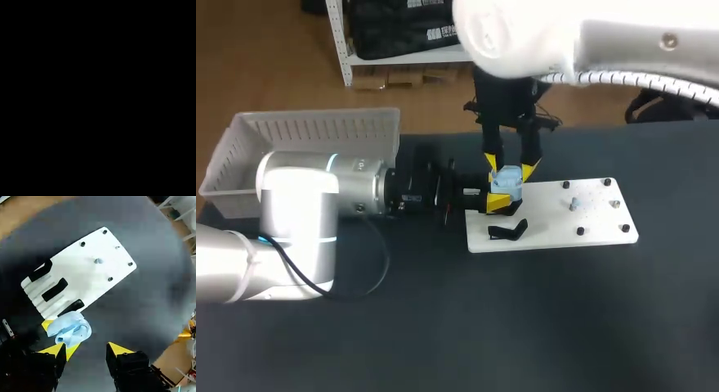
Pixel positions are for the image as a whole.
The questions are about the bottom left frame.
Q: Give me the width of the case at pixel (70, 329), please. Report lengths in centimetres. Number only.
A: 4.6
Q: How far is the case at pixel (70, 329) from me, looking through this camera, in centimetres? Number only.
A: 13.3
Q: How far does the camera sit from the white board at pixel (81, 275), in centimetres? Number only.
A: 28.3
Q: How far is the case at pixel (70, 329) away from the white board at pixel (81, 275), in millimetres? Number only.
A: 181
